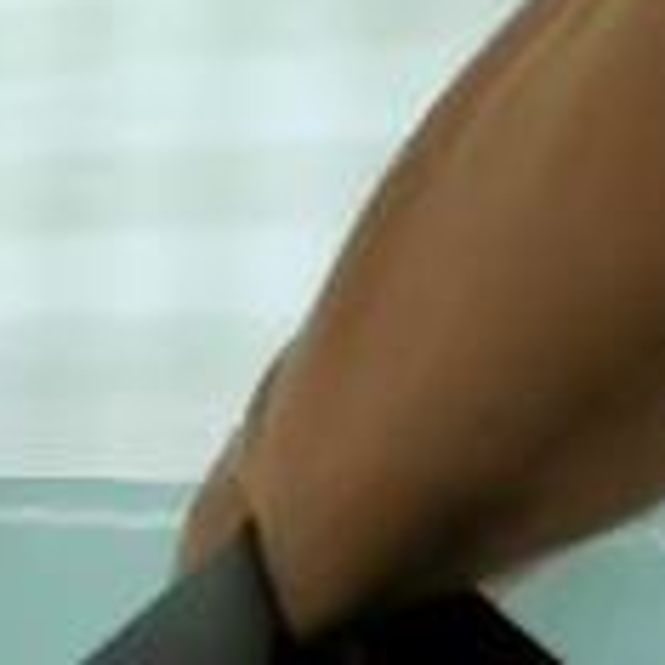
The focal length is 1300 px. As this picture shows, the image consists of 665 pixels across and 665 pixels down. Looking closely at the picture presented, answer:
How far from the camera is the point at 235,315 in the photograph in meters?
0.610

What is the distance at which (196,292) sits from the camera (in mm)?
618

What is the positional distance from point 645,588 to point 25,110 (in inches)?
14.73

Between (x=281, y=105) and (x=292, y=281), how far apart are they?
0.267ft

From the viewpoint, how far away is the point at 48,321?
2.135 feet

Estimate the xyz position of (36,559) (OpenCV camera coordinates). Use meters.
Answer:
(-0.149, 0.114, 0.656)

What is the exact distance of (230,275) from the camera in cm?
61.1

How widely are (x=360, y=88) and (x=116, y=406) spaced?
19.7cm

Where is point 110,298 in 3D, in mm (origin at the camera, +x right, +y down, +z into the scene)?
(-109, -17, 637)

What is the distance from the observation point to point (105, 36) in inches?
24.92

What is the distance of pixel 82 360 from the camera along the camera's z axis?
0.644m

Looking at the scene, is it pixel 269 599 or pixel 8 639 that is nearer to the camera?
pixel 269 599

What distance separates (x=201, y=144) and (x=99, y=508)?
0.187 meters

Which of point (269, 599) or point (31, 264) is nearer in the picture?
point (269, 599)

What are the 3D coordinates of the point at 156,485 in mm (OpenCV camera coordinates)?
(-85, 74, 631)

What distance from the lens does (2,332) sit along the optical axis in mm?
662

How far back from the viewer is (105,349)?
0.639 metres

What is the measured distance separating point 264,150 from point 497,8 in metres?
0.125

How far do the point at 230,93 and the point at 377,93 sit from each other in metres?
0.075

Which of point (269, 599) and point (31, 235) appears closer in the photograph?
point (269, 599)

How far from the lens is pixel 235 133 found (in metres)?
0.605
